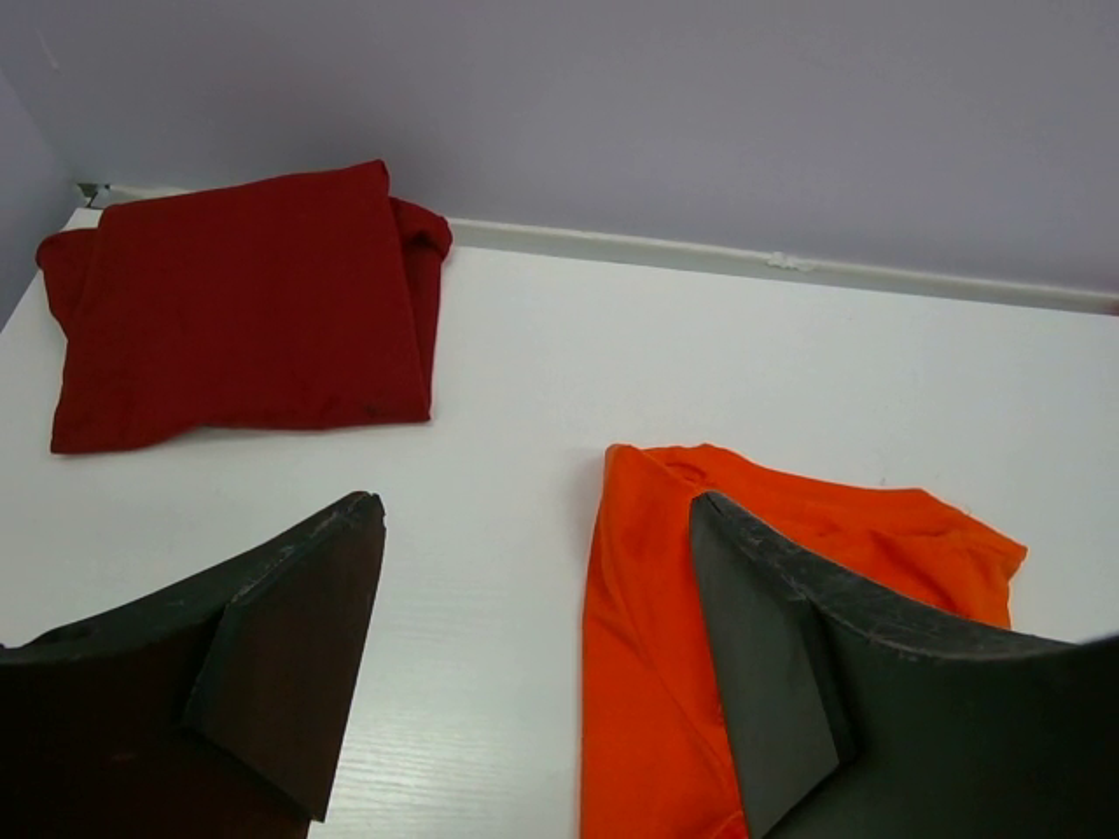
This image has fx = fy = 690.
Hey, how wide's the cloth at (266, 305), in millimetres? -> Roughly 259mm
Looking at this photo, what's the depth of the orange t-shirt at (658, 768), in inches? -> Roughly 14.8in
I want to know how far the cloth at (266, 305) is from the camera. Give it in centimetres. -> Roughly 48.0cm
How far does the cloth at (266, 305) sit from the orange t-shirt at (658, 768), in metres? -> Roughly 0.394m
